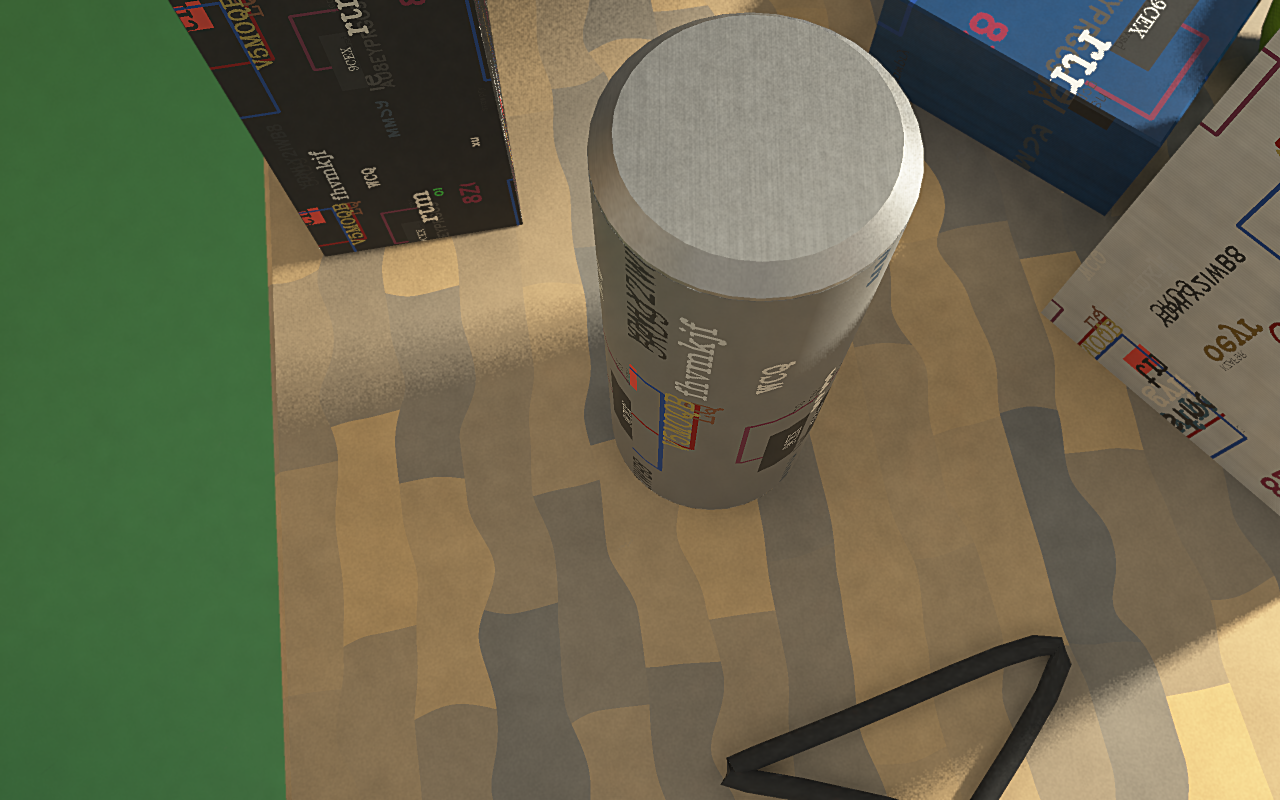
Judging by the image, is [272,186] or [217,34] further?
[272,186]

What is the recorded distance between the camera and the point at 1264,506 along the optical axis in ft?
0.896

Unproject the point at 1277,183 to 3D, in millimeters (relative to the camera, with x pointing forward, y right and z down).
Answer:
(204, 128, -43)

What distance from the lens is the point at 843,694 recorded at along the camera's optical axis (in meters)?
0.257

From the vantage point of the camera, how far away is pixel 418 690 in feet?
0.845

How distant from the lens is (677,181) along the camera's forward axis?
0.505 feet

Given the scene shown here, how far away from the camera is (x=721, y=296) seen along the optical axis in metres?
0.152

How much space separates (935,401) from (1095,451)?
45mm

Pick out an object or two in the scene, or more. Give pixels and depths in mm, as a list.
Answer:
- can [740,241]: 150 mm

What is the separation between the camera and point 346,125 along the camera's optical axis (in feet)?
0.810

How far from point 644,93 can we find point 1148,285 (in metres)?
0.156

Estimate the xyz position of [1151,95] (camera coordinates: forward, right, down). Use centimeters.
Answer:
(27.5, 13.8, -8.2)

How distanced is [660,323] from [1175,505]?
17.9 centimetres

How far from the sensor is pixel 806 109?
6.23 inches

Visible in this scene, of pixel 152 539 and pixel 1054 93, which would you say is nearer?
pixel 1054 93

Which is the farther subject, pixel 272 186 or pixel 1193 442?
pixel 272 186

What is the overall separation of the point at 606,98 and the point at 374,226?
0.479 feet

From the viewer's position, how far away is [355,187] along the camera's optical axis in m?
0.271
